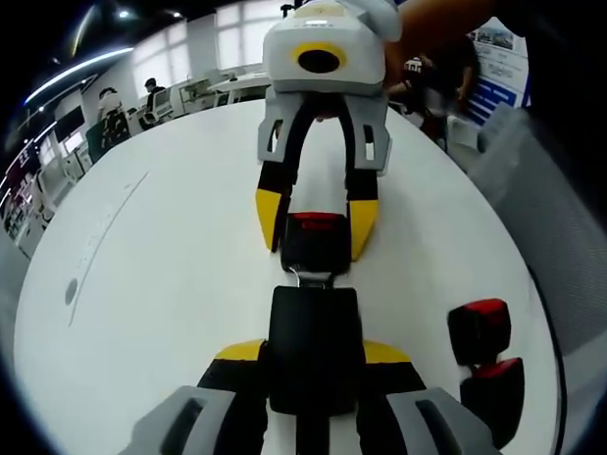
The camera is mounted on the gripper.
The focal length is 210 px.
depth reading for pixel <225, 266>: 161 mm
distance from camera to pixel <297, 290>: 110 mm
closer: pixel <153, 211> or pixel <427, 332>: pixel <427, 332>
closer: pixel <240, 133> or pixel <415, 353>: pixel <415, 353>
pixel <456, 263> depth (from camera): 154 mm
